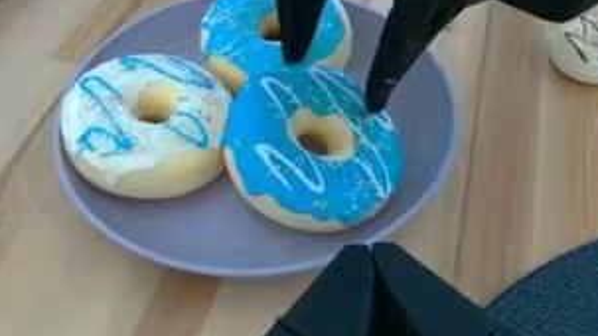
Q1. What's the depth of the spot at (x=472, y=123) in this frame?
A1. About 34.3 cm.

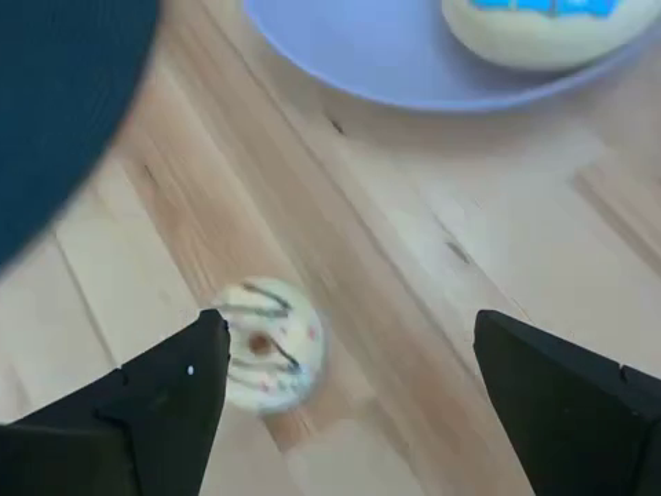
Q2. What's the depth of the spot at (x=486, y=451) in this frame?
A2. About 16.1 cm.

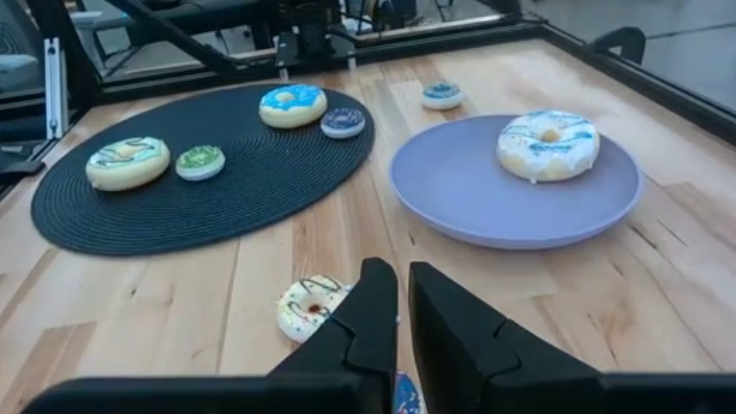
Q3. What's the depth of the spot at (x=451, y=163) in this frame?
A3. About 43.0 cm.

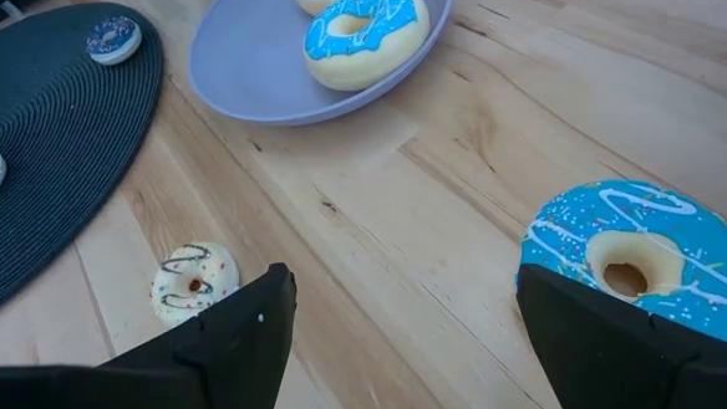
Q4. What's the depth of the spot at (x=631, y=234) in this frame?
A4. About 15.4 cm.

